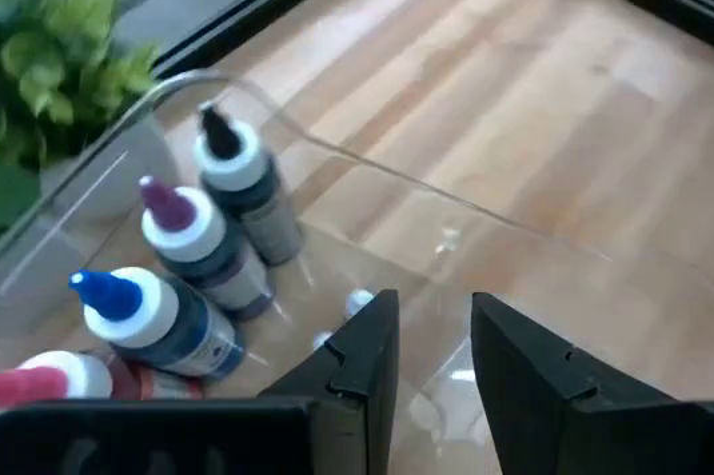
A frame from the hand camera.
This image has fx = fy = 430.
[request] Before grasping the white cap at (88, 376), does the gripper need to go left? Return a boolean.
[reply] true
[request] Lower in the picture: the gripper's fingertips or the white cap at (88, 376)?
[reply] The white cap at (88, 376).
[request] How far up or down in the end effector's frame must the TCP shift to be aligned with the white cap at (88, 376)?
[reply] Down 1.5 in.
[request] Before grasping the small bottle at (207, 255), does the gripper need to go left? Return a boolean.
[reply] true
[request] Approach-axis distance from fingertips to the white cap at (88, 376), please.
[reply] About 0.9 in.
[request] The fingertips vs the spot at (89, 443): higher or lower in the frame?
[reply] Higher.
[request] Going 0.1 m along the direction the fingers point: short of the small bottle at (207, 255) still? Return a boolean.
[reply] false
